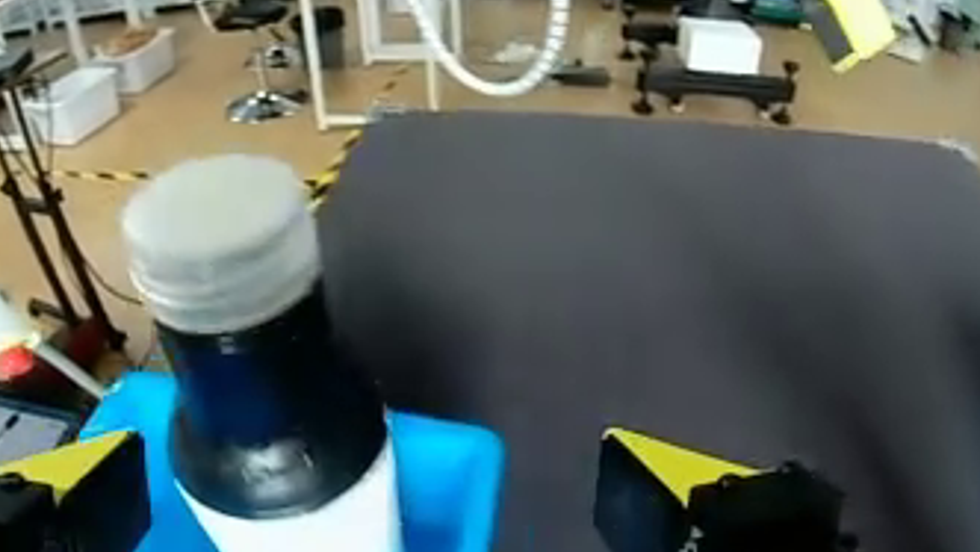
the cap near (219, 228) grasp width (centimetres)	3.7
